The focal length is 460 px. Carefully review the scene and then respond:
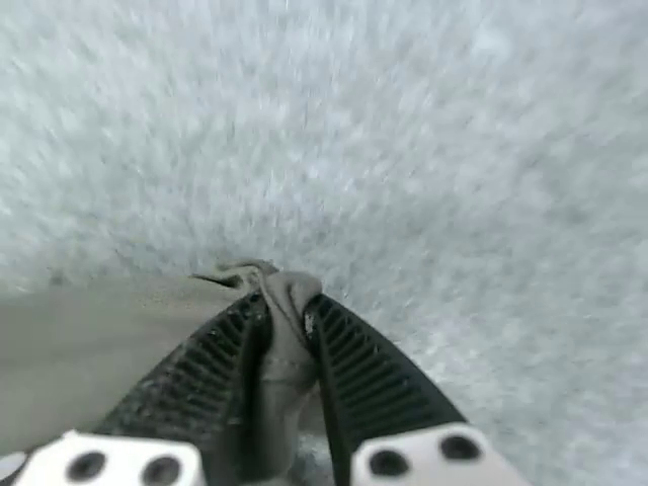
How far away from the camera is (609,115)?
9.83 inches

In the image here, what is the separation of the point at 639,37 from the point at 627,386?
7.50 inches

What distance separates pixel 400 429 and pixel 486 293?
177 mm

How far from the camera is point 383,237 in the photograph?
23.9 centimetres

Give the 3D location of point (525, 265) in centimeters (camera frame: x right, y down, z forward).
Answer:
(11.1, 1.5, 24.6)

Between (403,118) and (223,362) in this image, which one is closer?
(223,362)

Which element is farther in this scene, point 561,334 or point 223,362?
point 561,334

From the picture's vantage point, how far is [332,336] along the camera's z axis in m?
0.115

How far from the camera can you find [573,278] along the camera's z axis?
0.248 metres

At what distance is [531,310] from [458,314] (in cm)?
4.0

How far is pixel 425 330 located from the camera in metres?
0.241

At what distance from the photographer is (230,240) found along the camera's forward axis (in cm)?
23.1

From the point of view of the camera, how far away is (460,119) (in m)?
0.244

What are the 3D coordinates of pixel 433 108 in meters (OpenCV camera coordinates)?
(0.061, -0.068, 0.243)

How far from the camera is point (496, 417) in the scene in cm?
24.3

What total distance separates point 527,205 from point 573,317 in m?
0.065

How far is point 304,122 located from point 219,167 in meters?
0.049

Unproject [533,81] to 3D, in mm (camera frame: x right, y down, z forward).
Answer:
(115, -83, 247)

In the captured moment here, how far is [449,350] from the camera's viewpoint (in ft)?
0.793

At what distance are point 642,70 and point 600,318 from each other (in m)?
0.138
